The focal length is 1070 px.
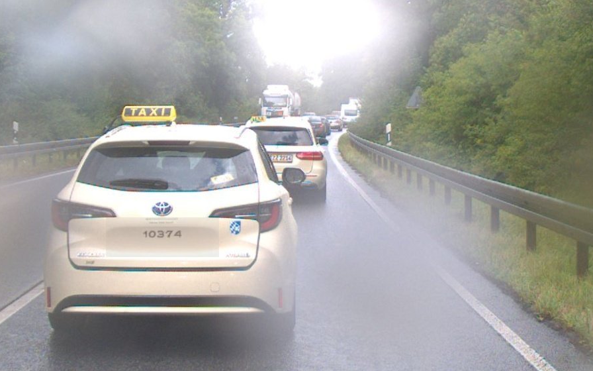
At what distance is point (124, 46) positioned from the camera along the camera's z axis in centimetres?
5855

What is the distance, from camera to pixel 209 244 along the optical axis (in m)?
6.72

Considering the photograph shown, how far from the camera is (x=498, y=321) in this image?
8.25 meters

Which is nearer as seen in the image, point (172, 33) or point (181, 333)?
point (181, 333)

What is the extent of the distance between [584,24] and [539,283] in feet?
47.2

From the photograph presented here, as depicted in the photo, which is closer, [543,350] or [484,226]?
[543,350]

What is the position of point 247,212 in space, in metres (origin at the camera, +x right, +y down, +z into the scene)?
(-0.31, 0.16, 6.82)

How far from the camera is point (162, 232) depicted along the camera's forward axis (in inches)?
265

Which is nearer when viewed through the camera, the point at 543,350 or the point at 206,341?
the point at 206,341

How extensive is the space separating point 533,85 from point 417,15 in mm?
45646

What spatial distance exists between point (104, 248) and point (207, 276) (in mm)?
662

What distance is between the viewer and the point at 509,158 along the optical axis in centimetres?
2370

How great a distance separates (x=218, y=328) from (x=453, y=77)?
29.7 m

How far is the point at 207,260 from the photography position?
672cm

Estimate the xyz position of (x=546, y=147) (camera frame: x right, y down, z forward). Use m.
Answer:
(5.16, -0.76, 22.17)

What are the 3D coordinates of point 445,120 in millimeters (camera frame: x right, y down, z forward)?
(4333, -1813, 31070)

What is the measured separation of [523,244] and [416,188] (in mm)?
8631

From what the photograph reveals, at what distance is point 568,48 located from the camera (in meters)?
23.4

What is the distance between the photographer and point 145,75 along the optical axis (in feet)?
233

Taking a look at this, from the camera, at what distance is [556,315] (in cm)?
825

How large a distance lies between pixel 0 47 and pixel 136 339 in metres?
33.2

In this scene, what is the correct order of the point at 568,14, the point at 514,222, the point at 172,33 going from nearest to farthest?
the point at 514,222 → the point at 568,14 → the point at 172,33

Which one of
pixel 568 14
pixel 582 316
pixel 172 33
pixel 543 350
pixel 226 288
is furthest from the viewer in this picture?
pixel 172 33
